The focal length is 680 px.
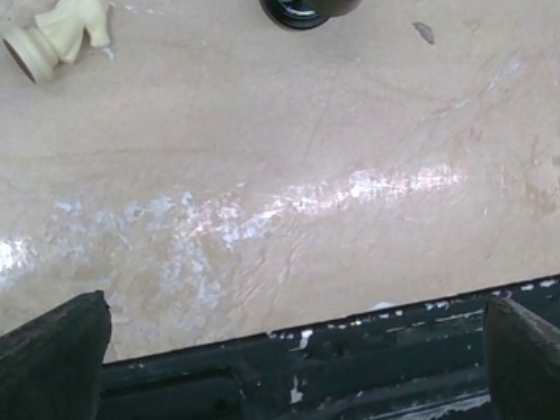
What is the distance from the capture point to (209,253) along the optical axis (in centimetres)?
32.3

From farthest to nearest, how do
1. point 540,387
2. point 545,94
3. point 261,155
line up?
1. point 545,94
2. point 261,155
3. point 540,387

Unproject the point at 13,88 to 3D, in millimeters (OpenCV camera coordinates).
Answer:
(-109, -50, 284)

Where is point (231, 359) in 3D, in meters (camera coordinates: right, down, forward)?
(-0.023, 0.074, 0.338)

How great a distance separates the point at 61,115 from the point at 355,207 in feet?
0.468

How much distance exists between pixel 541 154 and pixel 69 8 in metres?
0.246

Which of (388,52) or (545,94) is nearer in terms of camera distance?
(388,52)

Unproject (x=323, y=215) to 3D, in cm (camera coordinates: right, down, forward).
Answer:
(2.2, 0.3, 33.3)

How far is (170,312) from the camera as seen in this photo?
0.326 metres

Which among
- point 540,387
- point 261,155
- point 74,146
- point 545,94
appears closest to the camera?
point 540,387

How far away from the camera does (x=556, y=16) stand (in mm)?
336

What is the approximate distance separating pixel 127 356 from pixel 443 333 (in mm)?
166

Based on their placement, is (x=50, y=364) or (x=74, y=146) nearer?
(x=50, y=364)

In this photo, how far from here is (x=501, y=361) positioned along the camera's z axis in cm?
13.0

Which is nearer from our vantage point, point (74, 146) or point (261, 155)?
point (74, 146)

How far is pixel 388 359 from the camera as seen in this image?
36.1cm

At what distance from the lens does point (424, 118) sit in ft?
1.091

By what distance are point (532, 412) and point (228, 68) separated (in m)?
0.225

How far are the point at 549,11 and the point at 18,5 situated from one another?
0.823ft

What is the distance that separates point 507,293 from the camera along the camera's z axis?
1.218ft

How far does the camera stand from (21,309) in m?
0.309

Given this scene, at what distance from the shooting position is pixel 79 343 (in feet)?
0.429

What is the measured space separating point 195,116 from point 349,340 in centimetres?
14.1
